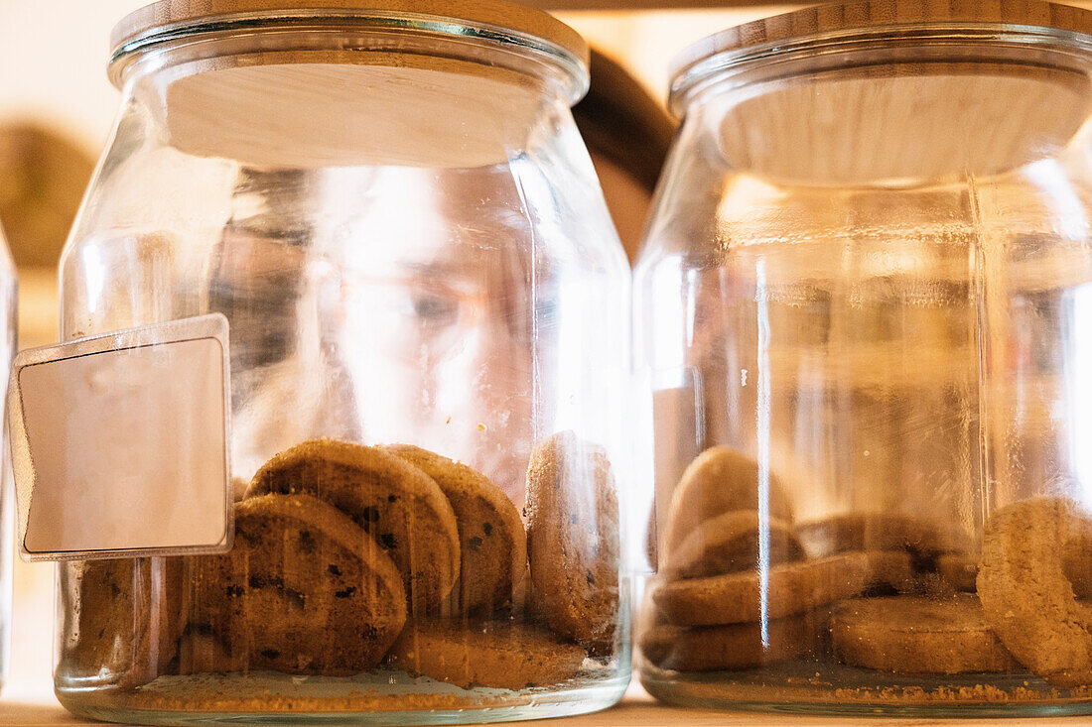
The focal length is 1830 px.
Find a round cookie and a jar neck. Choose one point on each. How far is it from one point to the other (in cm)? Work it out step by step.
Round cookie: pixel (299, 588), depth ≈ 50.9 cm
Jar neck: pixel (351, 46), depth ≈ 55.5 cm
Gap in the image plane ≈ 16.0 cm
Depth gap = 55.5 - 50.9 = 4.6 cm
Straight-line distance = √(gap in the image plane² + depth gap²) = √(16.0² + 4.6²) = 16.6 cm
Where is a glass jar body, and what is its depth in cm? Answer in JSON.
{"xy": [366, 390], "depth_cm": 53.8}
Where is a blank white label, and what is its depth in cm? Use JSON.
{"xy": [124, 442], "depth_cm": 53.5}
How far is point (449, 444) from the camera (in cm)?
54.2
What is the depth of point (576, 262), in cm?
58.7
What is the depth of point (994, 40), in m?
0.575
